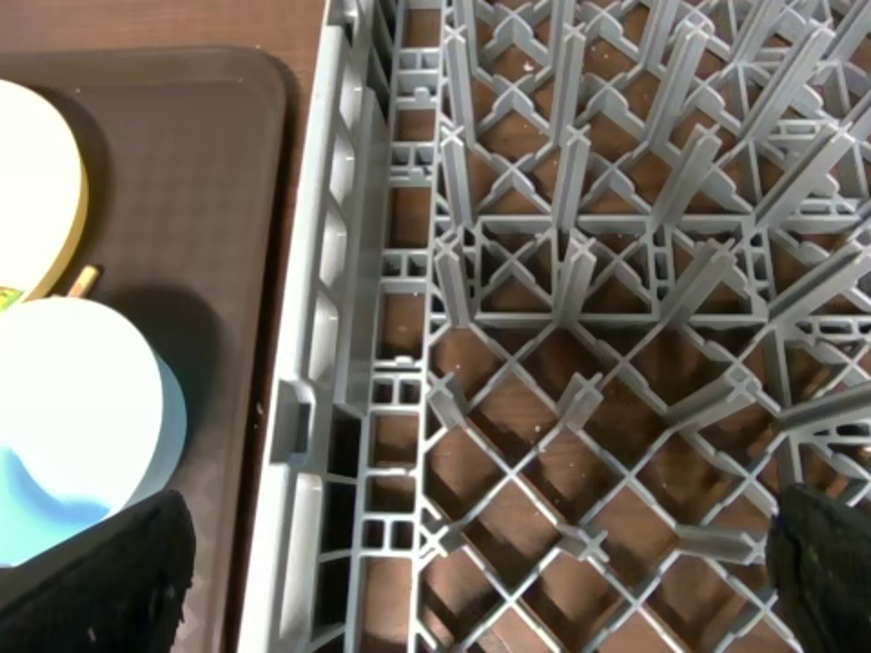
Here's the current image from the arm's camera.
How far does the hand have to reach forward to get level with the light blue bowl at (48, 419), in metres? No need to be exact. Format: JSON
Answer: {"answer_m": 0.18}
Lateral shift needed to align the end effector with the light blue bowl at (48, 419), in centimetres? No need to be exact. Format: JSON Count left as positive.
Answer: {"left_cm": 22}
